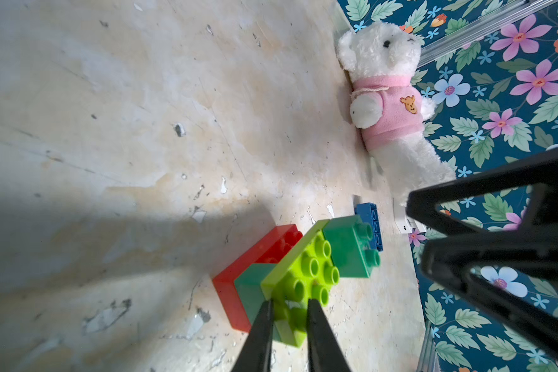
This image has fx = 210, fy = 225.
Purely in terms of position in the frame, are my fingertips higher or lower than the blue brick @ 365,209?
lower
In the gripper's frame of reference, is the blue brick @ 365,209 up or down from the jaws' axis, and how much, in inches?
2.3 in down
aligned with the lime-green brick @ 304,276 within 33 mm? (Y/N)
Y
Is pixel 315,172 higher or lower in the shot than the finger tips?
higher
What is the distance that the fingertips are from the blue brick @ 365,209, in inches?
roughly 8.1 in
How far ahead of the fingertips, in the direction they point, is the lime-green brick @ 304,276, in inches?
roughly 0.2 in
